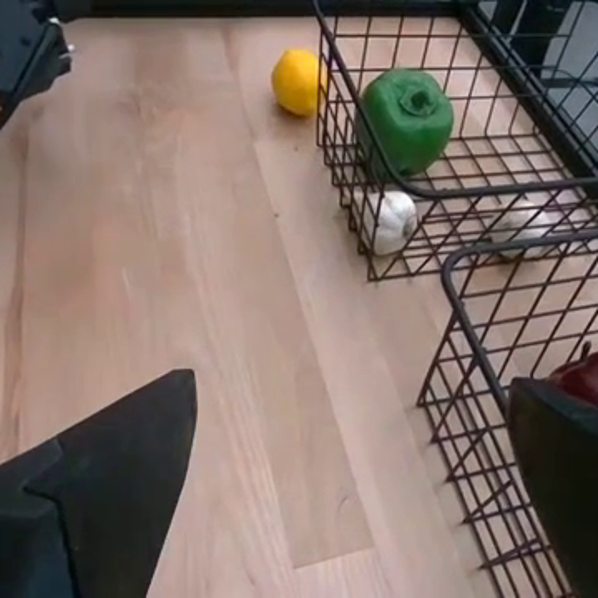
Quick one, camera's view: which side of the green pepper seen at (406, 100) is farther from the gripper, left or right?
right
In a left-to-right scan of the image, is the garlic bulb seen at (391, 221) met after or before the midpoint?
after
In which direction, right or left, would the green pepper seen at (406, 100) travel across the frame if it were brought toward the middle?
left
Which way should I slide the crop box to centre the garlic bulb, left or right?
right
